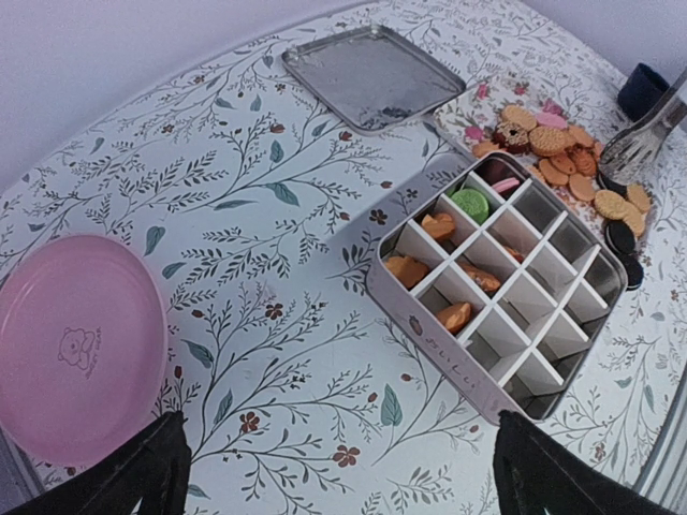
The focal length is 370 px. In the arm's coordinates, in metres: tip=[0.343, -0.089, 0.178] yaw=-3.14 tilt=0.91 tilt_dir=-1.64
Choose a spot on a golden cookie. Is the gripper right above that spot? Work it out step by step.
Golden cookie: at (612, 206)
Spot straight below the gripper: (321, 428)
Error right in the picture ≈ 0.338 m
Error up in the picture ≈ 0.211 m
Picture right, in the arm's axes = (cos(yaw), sin(yaw)) = (cos(-3.14), sin(-3.14)) = (-1.000, -0.002)
Picture up, in the arm's axes = (-sin(yaw), cos(yaw)) = (0.002, -1.000)
Move = error right × picture right + error up × picture up = 0.338 × (-1.000, -0.002) + 0.211 × (0.002, -1.000) = (-0.338, -0.212) m
New position = tip + move = (0.343, -0.089) + (-0.338, -0.212) = (0.005, -0.301) m
Distance to move = √((-0.338)² + (-0.212)²) = 0.399 m
Lined up (within 0.02 m)? 0.399 ≥ 0.02, so no
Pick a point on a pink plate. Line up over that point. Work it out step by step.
Pink plate: at (84, 321)
Spot straight below the gripper: (321, 428)
Error right in the picture ≈ -0.210 m
Error up in the picture ≈ 0.068 m
Picture right, in the arm's axes = (cos(yaw), sin(yaw)) = (cos(-3.14), sin(-3.14)) = (-1.000, -0.002)
Picture up, in the arm's axes = (-sin(yaw), cos(yaw)) = (0.002, -1.000)
Move = error right × picture right + error up × picture up = -0.210 × (-1.000, -0.002) + 0.068 × (0.002, -1.000) = (0.210, -0.068) m
New position = tip + move = (0.343, -0.089) + (0.210, -0.068) = (0.553, -0.157) m
Distance to move = √(0.210² + (-0.068)²) = 0.221 m
Lined up before moving (within 0.02 m)? 0.221 ≥ 0.02, so no
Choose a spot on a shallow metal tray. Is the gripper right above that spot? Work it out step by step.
Shallow metal tray: at (370, 75)
Spot straight below the gripper: (321, 428)
Error right in the picture ≈ 0.053 m
Error up in the picture ≈ 0.398 m
Picture right, in the arm's axes = (cos(yaw), sin(yaw)) = (cos(-3.14), sin(-3.14)) = (-1.000, -0.002)
Picture up, in the arm's axes = (-sin(yaw), cos(yaw)) = (0.002, -1.000)
Move = error right × picture right + error up × picture up = 0.053 × (-1.000, -0.002) + 0.398 × (0.002, -1.000) = (-0.052, -0.398) m
New position = tip + move = (0.343, -0.089) + (-0.052, -0.398) = (0.291, -0.487) m
Distance to move = √((-0.052)² + (-0.398)²) = 0.401 m
Lined up (within 0.02 m)? 0.401 ≥ 0.02, so no
